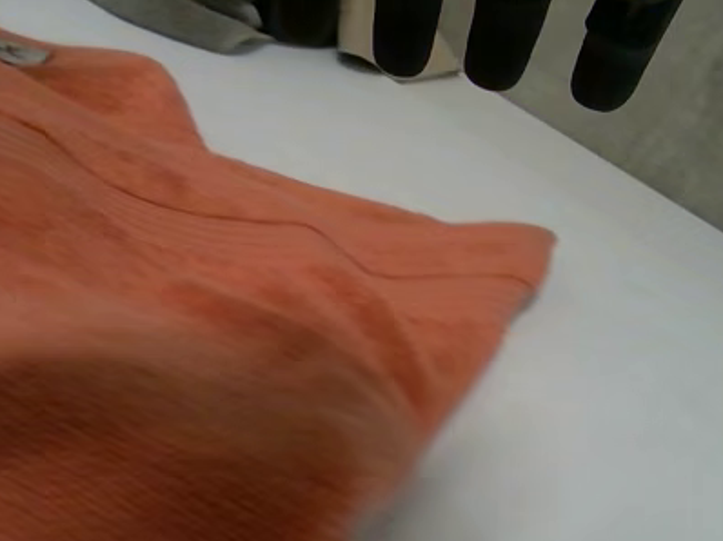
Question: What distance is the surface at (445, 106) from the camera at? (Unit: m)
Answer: 0.697m

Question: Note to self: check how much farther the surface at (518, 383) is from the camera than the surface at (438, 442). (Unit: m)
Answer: 0.056m

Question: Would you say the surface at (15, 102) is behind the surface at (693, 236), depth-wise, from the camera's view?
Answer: no

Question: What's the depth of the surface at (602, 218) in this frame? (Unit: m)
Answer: 0.594m

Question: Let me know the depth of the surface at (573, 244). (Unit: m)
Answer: 0.521m

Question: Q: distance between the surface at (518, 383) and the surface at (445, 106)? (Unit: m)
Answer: 0.408m

